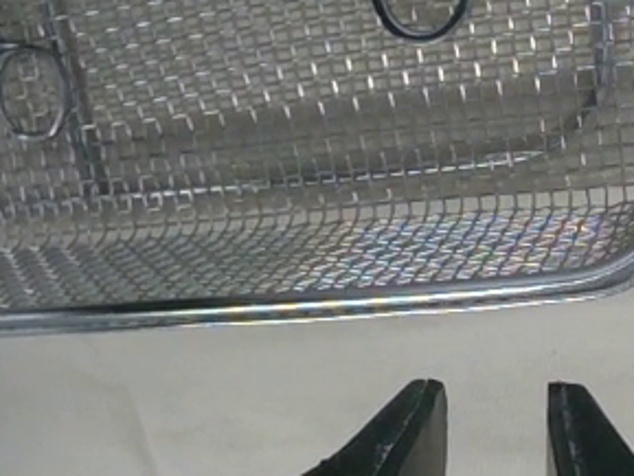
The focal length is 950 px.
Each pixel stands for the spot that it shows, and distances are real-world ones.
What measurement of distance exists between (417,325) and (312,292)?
7.1cm

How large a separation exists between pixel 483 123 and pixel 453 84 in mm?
13

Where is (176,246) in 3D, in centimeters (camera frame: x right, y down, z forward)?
(-3.9, 0.3, 29.1)

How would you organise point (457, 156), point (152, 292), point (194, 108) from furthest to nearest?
point (194, 108) > point (457, 156) > point (152, 292)

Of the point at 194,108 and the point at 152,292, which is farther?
the point at 194,108

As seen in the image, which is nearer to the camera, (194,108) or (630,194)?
(630,194)

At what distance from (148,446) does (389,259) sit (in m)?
0.13

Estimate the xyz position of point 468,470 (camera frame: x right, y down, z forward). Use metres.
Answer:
(0.046, 0.070, 0.283)

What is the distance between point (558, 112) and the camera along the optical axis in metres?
0.25

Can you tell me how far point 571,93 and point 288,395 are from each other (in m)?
0.13

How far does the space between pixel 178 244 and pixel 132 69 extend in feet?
0.17

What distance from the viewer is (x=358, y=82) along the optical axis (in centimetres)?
26.5

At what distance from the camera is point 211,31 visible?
279mm

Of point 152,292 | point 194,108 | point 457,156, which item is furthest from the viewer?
point 194,108

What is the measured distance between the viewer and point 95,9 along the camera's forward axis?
0.955 ft

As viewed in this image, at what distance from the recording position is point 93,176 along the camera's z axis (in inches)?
12.05

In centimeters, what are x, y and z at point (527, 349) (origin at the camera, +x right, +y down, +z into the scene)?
(6.0, 3.2, 26.6)

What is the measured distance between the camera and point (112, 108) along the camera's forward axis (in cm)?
29.7

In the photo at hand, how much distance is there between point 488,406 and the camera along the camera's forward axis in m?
0.28

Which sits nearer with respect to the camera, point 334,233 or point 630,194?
point 630,194

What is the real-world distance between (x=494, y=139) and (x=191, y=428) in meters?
0.14

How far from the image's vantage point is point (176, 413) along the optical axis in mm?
318

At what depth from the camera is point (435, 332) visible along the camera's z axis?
10.86 inches
